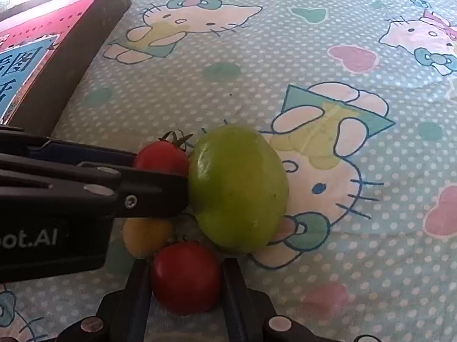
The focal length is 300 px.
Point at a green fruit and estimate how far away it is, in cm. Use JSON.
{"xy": [237, 179], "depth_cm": 10.8}
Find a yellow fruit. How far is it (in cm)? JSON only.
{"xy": [146, 236], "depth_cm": 12.2}
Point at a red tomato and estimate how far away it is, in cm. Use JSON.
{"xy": [183, 273], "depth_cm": 10.6}
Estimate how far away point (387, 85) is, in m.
0.14
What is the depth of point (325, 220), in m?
0.12
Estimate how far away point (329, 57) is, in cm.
16.4
